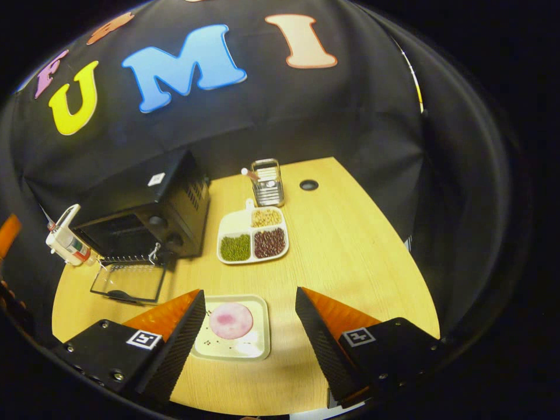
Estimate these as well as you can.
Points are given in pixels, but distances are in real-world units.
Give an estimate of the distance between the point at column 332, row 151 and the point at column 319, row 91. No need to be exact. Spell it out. twenty-three centimetres
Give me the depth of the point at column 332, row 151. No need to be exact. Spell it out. fifty-eight centimetres
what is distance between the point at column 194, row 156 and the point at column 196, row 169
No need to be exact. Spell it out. nine centimetres
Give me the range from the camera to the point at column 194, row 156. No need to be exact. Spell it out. fifty-one centimetres
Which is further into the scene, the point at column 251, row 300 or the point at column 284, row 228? the point at column 284, row 228
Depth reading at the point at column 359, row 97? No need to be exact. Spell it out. forty-four centimetres
